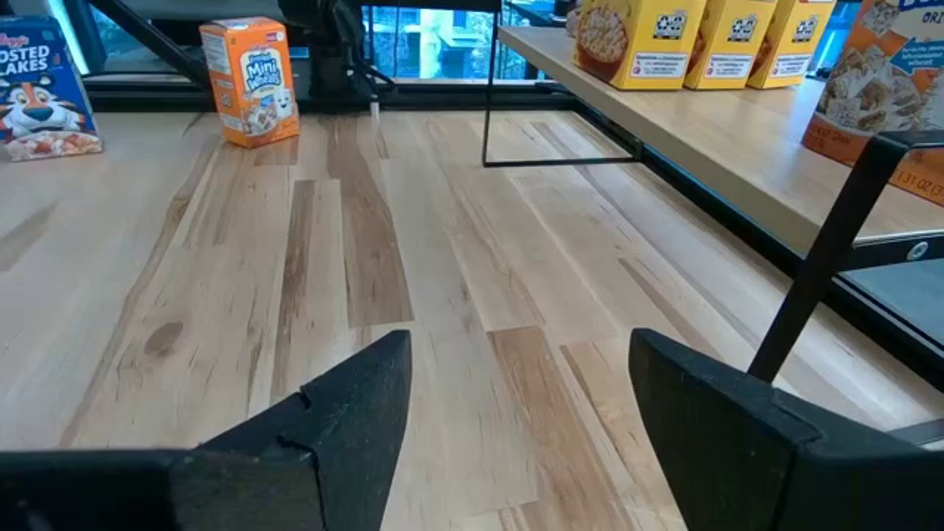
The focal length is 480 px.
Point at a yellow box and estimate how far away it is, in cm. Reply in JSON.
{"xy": [634, 31], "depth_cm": 26.9}
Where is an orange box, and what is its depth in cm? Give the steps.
Pixel: (244, 42)
Edges: (212, 88), (290, 72)
Size in the image = sqrt((290 - 212)^2 + (88 - 72)^2) = 80 px
Real size ≈ 8.4 cm
Distance from the camera = focal length * real size / size in the image = 480 * 8.4 / 80 = 50.4 cm
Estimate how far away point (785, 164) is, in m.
0.206
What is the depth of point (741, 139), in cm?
23.0
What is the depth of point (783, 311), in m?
0.174
